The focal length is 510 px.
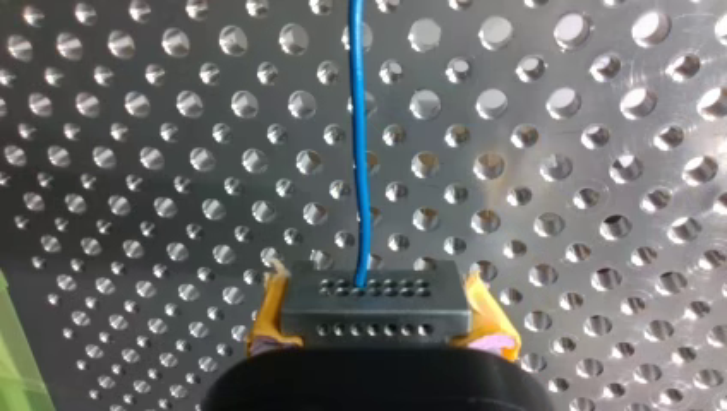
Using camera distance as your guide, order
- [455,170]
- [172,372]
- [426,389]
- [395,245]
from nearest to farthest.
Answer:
1. [426,389]
2. [455,170]
3. [395,245]
4. [172,372]

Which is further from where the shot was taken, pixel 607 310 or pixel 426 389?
pixel 607 310

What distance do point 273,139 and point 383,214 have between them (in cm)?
4.6

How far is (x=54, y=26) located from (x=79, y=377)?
0.175 metres

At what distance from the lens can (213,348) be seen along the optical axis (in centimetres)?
23.1

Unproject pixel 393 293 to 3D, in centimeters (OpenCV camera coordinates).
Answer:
(0.6, 1.5, 10.5)

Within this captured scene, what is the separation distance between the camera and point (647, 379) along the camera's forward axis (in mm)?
190

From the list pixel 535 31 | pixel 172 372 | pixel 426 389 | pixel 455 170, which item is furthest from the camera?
pixel 172 372

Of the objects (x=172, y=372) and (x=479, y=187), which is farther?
(x=172, y=372)

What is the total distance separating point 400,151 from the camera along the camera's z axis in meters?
0.168

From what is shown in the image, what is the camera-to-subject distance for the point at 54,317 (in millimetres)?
244

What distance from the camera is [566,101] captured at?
5.90 inches

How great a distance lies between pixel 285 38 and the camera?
0.519 ft

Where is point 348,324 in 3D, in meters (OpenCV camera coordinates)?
(-0.003, 0.020, 0.101)

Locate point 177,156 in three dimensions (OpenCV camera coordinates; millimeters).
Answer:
(-68, -23, 187)

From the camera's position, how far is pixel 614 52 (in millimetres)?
141

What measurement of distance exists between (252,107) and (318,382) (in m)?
0.120

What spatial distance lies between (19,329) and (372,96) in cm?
21.6

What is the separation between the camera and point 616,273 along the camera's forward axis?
0.570ft

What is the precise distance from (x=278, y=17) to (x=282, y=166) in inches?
1.92

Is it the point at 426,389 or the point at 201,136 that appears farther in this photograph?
the point at 201,136

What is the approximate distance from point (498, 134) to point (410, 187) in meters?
0.033

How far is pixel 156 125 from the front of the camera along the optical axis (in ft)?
0.598
